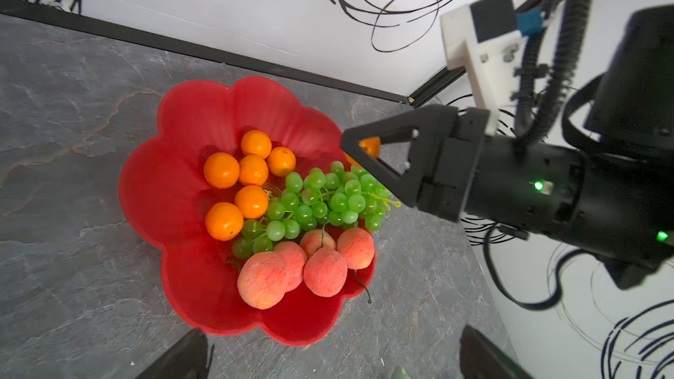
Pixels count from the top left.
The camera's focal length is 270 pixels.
Query: Which side of the red fruit bowl located at 206,113 would you tap to send it toward the middle of the picture, left or right?
Result: left
Query: To grab the orange located at 222,217, should the gripper move toward the left or right side of the image?
Result: left
Query: Is the orange located at 222,217 closer to the image's left edge than to its right edge?
Result: yes
